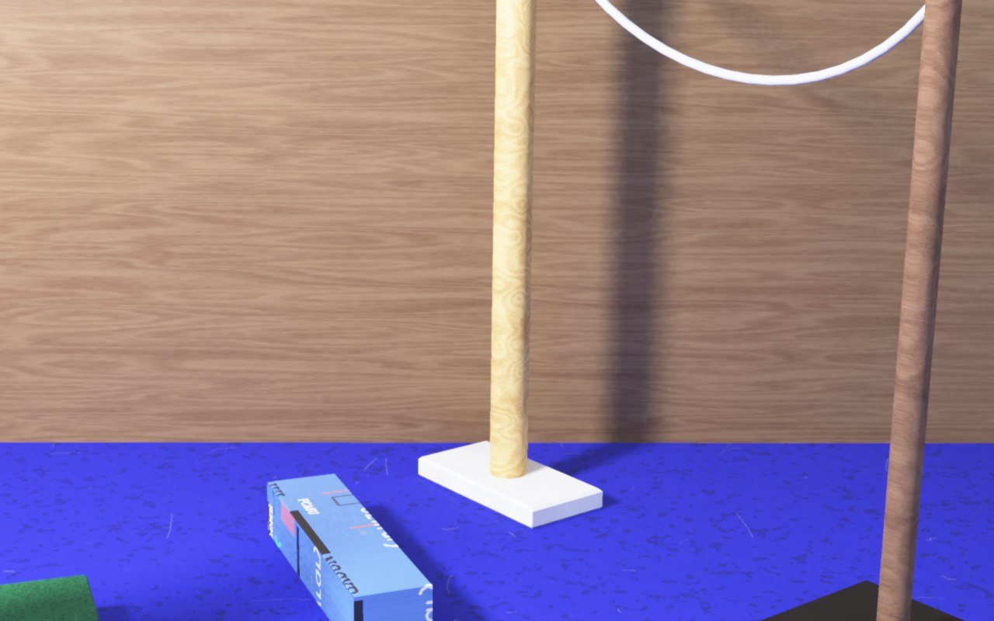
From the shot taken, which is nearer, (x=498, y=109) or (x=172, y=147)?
(x=498, y=109)

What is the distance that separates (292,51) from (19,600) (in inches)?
17.76

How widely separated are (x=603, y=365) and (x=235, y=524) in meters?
0.311

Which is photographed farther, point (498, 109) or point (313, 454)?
point (313, 454)

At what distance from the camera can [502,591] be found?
1.005 metres

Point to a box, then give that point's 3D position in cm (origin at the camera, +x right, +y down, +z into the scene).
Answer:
(344, 553), at (-8.8, 14.0, 96.7)

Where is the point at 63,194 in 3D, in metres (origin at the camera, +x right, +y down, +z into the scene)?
(-0.312, -0.084, 1.206)

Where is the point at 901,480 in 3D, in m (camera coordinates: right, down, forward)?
(0.213, 0.089, 0.881)

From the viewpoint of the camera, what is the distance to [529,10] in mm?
1071

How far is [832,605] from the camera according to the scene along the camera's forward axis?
958 millimetres

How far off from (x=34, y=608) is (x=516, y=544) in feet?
1.025

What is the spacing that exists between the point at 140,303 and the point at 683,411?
1.354 ft

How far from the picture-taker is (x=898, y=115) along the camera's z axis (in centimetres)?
121.5

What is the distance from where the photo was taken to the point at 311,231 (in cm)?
122.0

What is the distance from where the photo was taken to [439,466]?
1.174 meters

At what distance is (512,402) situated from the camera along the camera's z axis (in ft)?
3.725

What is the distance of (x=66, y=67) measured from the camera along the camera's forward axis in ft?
3.880

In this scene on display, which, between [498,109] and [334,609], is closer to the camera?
[334,609]
